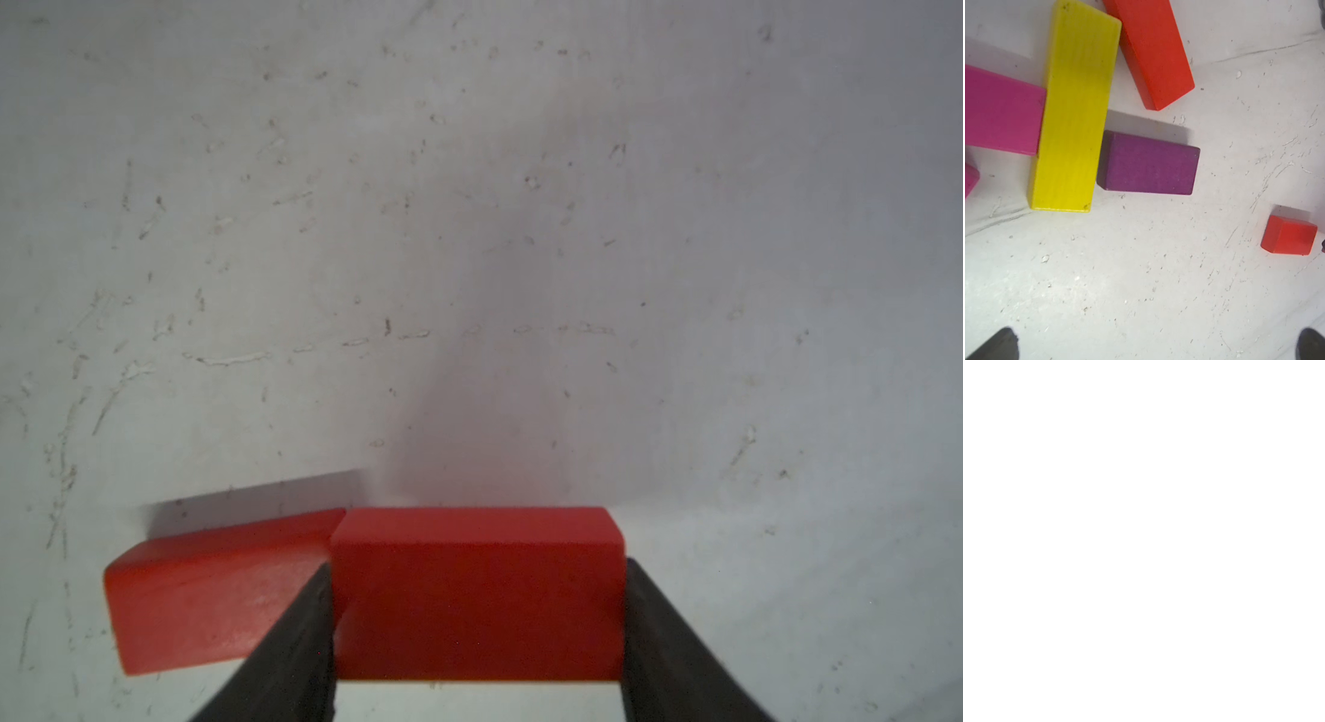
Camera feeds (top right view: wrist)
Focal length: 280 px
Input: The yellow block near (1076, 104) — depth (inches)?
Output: It's roughly 5 inches from the lens.
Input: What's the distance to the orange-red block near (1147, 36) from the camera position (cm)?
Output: Somewhere near 14 centimeters.
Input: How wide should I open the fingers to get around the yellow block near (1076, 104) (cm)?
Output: My estimate is 3 centimeters.
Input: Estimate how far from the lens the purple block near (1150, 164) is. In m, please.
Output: Roughly 0.16 meters.
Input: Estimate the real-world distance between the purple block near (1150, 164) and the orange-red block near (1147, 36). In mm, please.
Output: approx 61 millimeters
